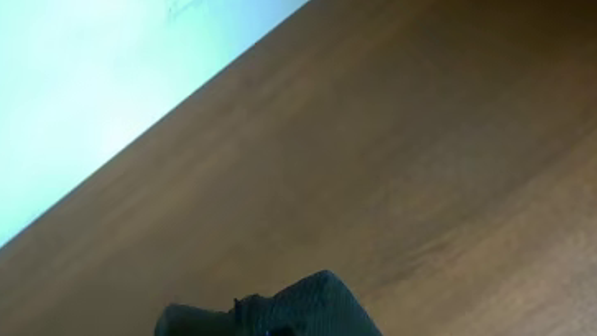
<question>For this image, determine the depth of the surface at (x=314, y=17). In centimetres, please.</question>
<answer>80.4 cm</answer>
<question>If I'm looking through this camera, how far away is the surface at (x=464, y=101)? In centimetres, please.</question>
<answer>66.5 cm</answer>
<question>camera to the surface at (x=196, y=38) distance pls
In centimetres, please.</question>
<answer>74.9 cm</answer>
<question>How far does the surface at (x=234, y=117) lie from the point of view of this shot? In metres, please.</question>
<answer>0.767 m</answer>
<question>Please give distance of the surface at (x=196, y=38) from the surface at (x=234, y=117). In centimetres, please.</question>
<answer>12.5 cm</answer>
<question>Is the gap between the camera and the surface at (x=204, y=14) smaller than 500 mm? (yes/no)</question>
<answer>no</answer>
